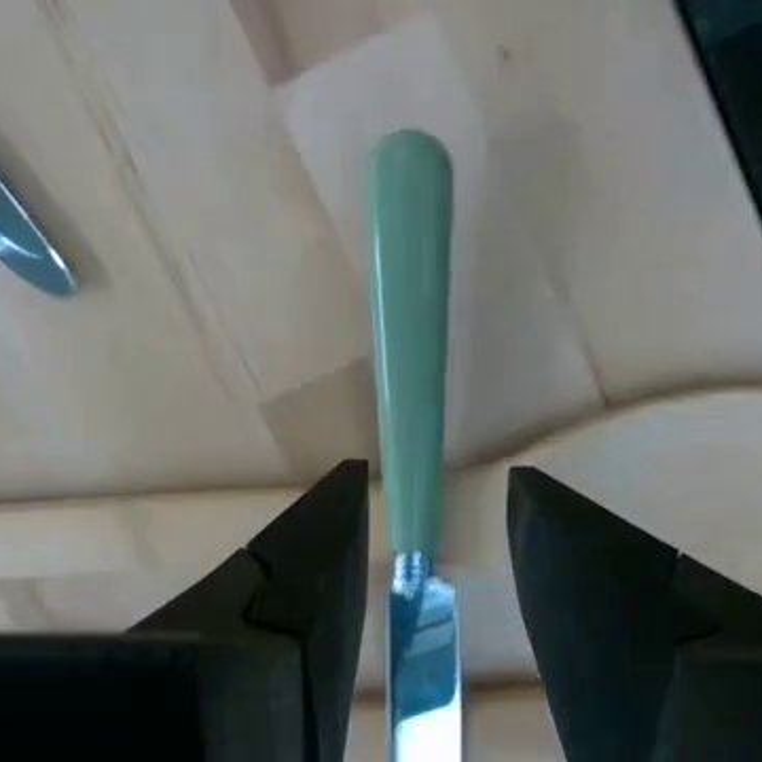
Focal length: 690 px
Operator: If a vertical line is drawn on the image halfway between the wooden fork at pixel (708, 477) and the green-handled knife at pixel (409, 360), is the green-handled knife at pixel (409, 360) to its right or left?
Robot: left
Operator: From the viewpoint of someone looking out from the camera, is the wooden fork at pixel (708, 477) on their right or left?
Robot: right
